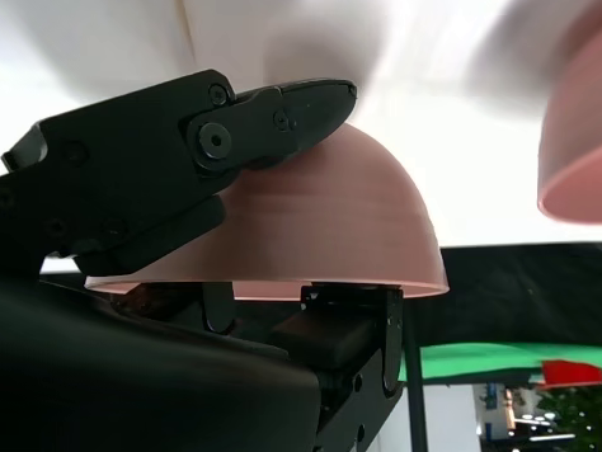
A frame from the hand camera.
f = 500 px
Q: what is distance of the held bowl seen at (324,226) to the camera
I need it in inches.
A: 5.0 inches
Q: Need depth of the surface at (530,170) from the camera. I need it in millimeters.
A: 326 millimeters
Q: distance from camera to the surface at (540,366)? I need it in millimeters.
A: 837 millimeters
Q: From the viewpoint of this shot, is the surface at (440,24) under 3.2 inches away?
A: no
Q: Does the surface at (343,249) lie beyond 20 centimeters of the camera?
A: no
